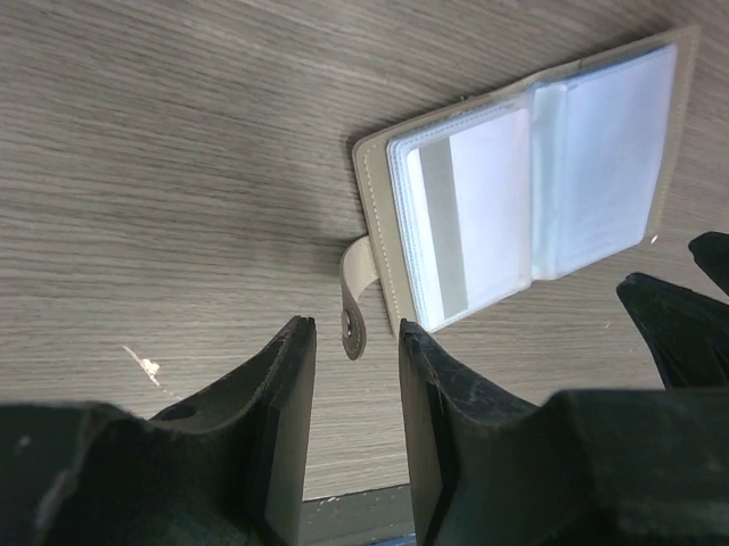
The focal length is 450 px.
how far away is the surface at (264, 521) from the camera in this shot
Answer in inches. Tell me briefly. The surface at (264, 521) lies at roughly 2.9 in from the camera.
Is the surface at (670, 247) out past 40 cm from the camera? No.
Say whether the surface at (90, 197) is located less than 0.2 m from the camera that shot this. Yes.
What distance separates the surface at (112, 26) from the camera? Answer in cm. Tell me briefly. The z-distance from the camera to the surface at (112, 26) is 11.8 cm.
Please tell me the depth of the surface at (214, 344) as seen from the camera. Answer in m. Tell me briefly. Measured from the camera, the surface at (214, 344) is 0.179 m away.
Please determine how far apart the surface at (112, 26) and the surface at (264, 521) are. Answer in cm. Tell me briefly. Straight-line distance, the surface at (112, 26) to the surface at (264, 521): 12.7 cm.
